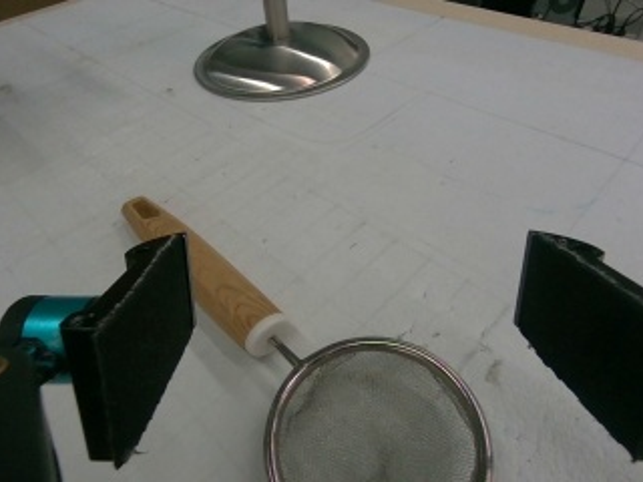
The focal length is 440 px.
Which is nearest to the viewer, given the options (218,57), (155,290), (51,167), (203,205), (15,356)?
(15,356)

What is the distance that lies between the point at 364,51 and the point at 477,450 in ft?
1.034

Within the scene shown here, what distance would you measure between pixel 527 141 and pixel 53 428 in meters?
0.278

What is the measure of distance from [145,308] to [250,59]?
322 mm

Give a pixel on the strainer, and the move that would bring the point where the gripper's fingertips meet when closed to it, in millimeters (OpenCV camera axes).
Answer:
(380, 416), offset (15, 56, 42)

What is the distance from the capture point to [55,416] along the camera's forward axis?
0.527 feet

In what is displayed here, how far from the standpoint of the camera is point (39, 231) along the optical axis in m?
0.234

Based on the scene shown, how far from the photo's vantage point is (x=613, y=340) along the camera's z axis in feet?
0.246

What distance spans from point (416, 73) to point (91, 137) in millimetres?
242

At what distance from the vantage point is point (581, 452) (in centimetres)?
14.3

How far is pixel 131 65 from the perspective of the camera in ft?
1.255

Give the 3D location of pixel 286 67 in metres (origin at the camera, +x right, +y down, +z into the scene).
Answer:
(-0.028, -0.136, 0.340)

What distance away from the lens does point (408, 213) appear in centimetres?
22.6

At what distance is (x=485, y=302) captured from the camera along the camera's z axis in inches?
7.30

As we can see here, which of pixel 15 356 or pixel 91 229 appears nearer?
pixel 15 356

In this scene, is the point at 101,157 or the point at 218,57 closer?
the point at 101,157

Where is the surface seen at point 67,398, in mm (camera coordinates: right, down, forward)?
(-99, 61, 166)

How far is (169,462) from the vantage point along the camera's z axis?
14.7cm
